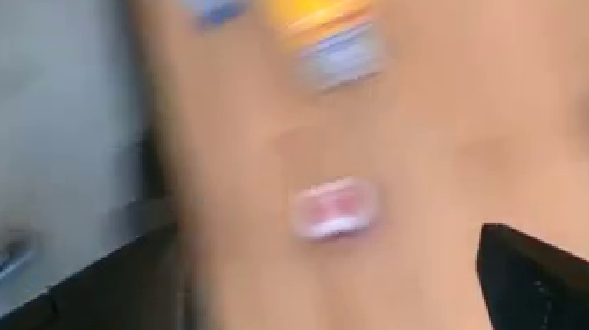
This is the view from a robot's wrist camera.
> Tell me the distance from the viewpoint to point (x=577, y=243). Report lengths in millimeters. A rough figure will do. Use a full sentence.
Point (x=577, y=243) sits 362 millimeters from the camera.
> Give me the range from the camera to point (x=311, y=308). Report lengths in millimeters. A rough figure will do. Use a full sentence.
The distance from the camera to point (x=311, y=308) is 383 millimeters.
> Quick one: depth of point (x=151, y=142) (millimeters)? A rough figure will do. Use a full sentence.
Measured from the camera, point (x=151, y=142) is 423 millimeters away.
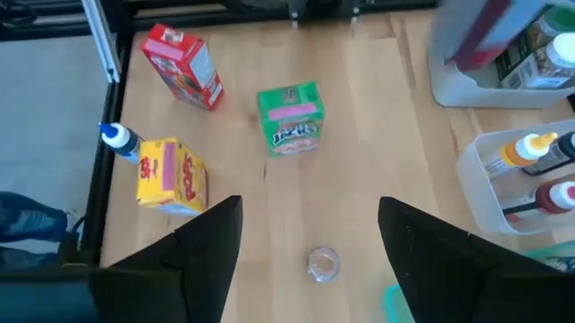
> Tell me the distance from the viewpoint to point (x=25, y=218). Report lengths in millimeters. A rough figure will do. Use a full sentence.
Point (x=25, y=218) sits 1055 millimeters from the camera.
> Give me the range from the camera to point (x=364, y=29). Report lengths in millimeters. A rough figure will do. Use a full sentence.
The distance from the camera to point (x=364, y=29) is 515 millimeters.
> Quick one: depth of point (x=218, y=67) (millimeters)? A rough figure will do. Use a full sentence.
Measured from the camera, point (x=218, y=67) is 500 millimeters away.
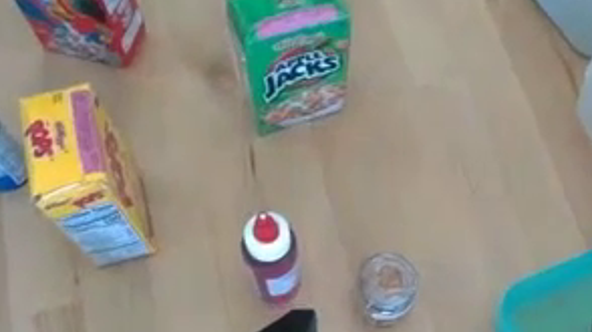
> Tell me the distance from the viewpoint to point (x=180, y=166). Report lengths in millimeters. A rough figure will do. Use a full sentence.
Point (x=180, y=166) sits 528 millimeters from the camera.
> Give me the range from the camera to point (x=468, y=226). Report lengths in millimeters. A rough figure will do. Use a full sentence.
The distance from the camera to point (x=468, y=226) is 497 millimeters.
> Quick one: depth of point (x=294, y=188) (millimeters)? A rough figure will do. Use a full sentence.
Measured from the camera, point (x=294, y=188) is 517 millimeters away.
